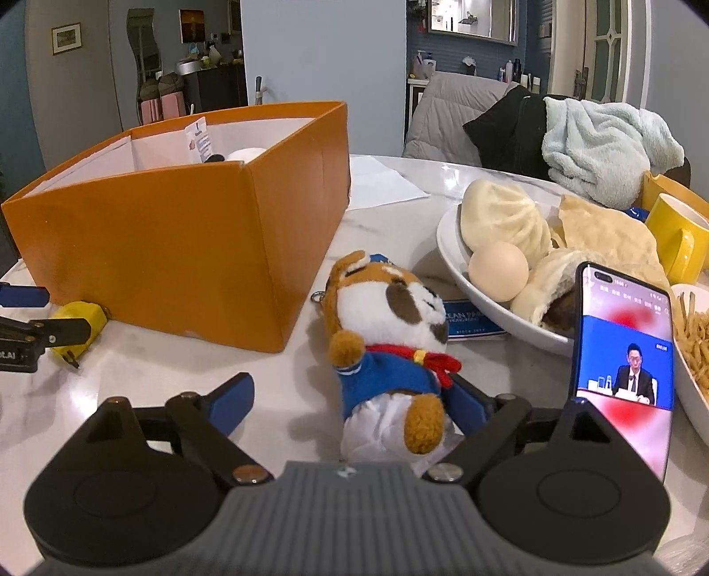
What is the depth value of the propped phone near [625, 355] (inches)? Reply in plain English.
The depth of the propped phone near [625, 355] is 4.8 inches.
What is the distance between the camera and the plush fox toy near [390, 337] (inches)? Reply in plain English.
Along the camera's viewing axis, the plush fox toy near [390, 337] is 5.5 inches out.
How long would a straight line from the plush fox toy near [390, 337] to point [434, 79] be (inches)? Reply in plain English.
The 3D distance between the plush fox toy near [390, 337] and point [434, 79] comes to 35.8 inches.
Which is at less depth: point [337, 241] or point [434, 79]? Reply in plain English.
Of point [337, 241] and point [434, 79], the camera is closer to point [337, 241].
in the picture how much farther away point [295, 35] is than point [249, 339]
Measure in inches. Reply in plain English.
Along the optical axis, point [295, 35] is offset behind point [249, 339] by 45.6 inches.
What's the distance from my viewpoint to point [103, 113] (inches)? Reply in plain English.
Measured from the camera, point [103, 113] is 64.3 inches away.
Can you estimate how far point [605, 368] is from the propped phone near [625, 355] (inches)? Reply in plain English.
Measured in 3D, the distance from the propped phone near [625, 355] to point [605, 368] is 0.6 inches.
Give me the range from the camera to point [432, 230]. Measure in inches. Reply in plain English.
From the lens, point [432, 230] is about 12.3 inches away.
